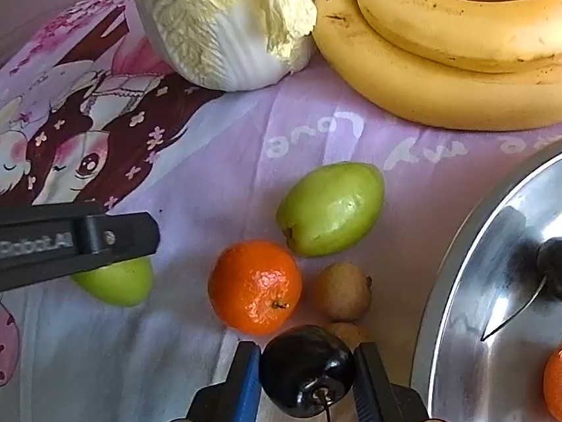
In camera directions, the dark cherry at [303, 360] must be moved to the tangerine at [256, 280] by 1 inch to the left, 1 inch up and 2 inches forward.
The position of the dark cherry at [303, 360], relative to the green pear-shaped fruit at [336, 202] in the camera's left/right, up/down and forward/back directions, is 1 inch to the left, 2 inches down and 2 inches back.
